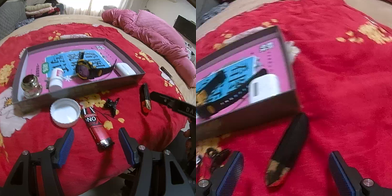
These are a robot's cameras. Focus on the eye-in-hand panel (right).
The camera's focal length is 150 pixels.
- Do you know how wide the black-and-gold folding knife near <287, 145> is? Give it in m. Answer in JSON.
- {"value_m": 0.024}
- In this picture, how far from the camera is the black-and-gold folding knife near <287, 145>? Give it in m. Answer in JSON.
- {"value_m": 0.146}
